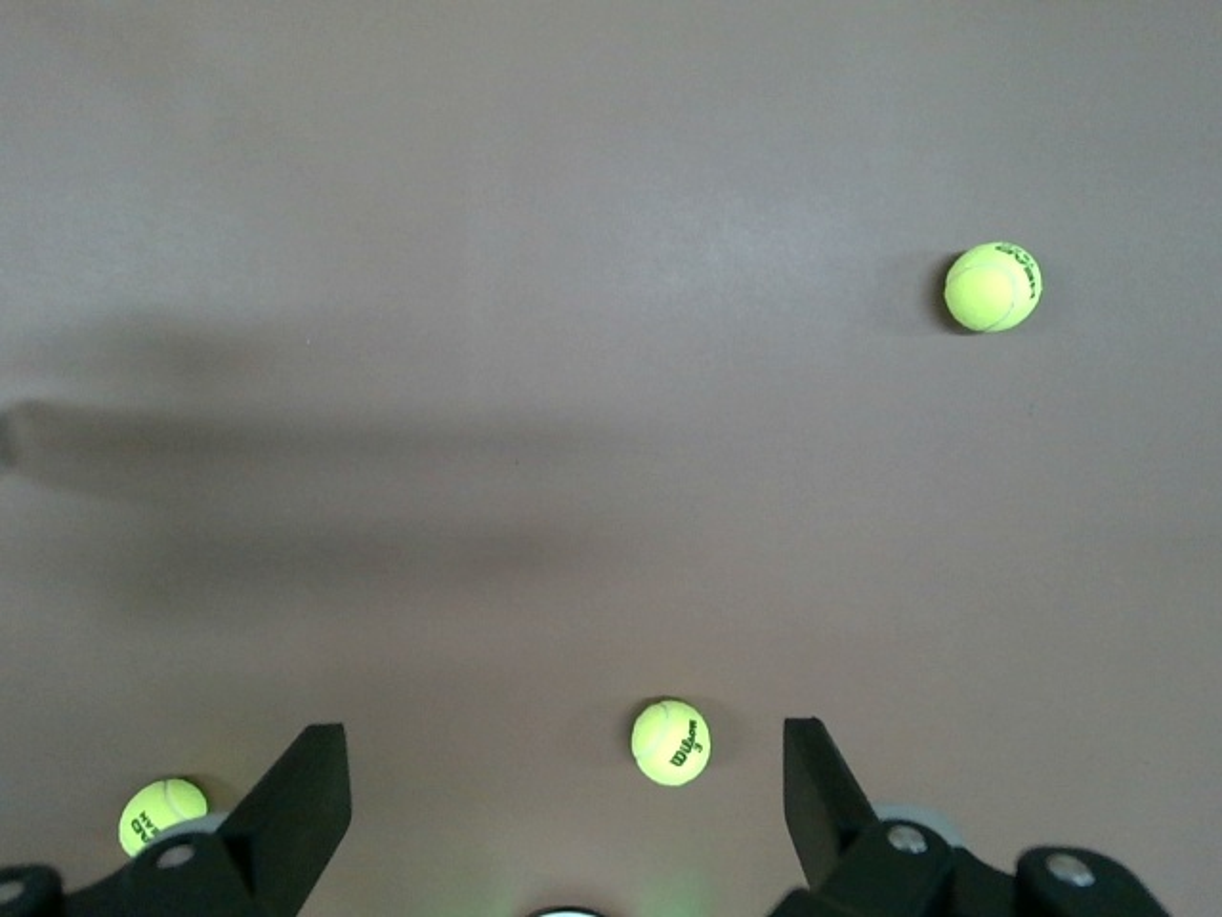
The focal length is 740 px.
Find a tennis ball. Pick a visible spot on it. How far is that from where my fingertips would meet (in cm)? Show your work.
Where the fingertips would meet: pixel (567, 730), depth ~ 16.4 cm
Tennis ball: pixel (995, 285), depth ~ 54.5 cm
Ahead = object depth - fingertip depth = 54.5 - 16.4 = 38.1 cm
Right of the fingertips ~ 29.3 cm
Down from the fingertips ~ -19.0 cm
Straight-line distance = sqrt(ahead**2 + right**2 + down**2) = sqrt(38.1**2 + 29.3**2 + (-19.0)**2) = 51.7 cm
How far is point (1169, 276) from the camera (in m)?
0.59
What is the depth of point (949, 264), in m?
0.59
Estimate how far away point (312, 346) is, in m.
0.62
